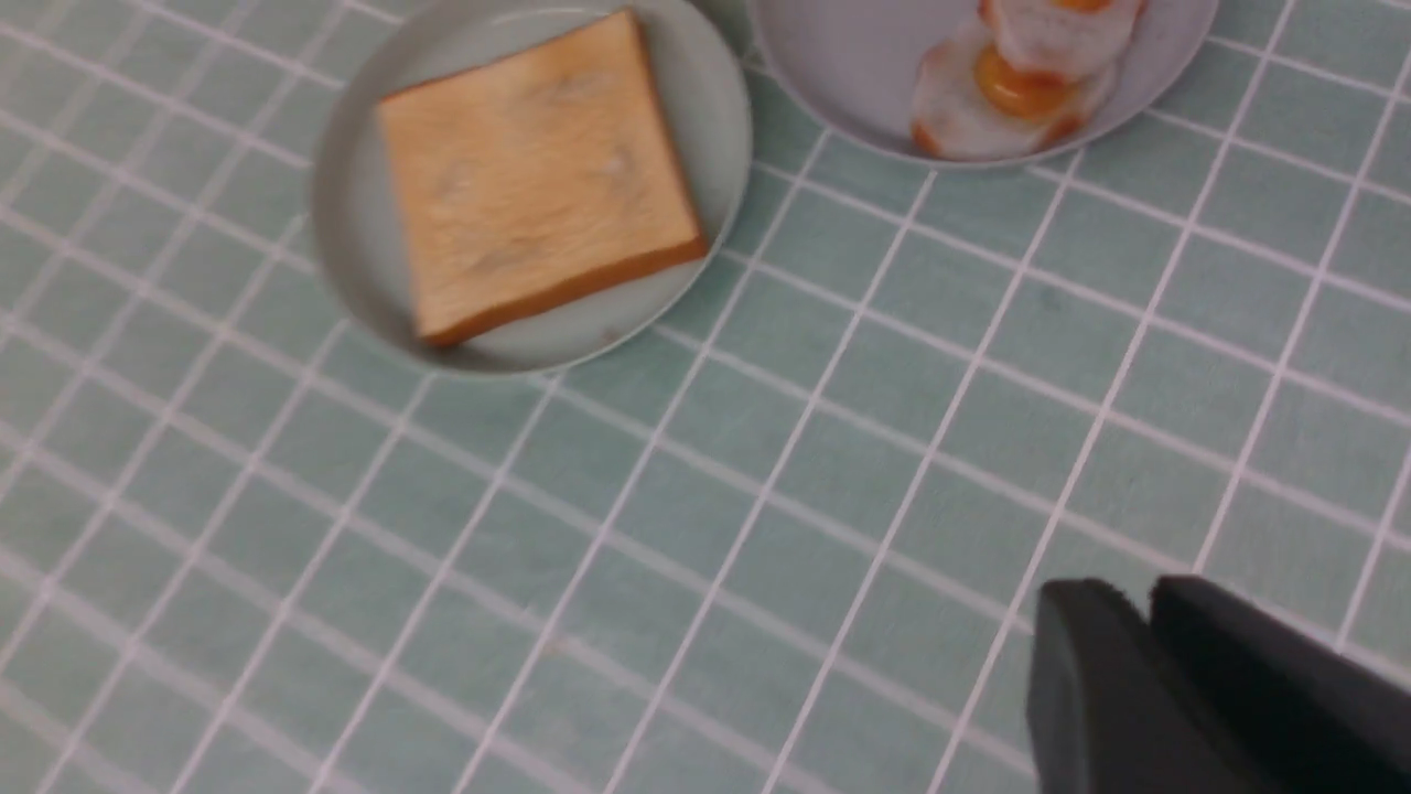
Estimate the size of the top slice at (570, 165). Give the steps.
Physical span ≈ 11.6 cm
Edge pixels: (403, 225), (667, 131)
Apparent span = √((667 - 403)² + (225 - 131)²) = 280 px
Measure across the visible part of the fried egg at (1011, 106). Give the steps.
Physical span ≈ 6.7 cm
Edge pixels: (919, 77), (1078, 128)
Apparent span = √((1078 - 919)² + (128 - 77)²) = 167 px
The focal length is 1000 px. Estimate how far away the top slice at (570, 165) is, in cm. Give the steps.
Depth = focal length × physical span / apparent span = 1000 × 11.6 / 280 = 41.4 cm
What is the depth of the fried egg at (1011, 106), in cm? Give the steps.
Depth = focal length × physical span / apparent span = 1000 × 6.7 / 167 = 40.1 cm
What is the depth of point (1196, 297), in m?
0.375
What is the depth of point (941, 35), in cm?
42.6
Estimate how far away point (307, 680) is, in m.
0.381
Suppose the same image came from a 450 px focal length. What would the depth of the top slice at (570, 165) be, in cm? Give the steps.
Depth = focal length × physical span / apparent span = 450 × 11.6 / 280 = 18.6 cm
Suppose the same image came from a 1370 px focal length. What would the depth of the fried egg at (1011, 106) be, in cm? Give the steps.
Depth = focal length × physical span / apparent span = 1370 × 6.7 / 167 = 55.0 cm
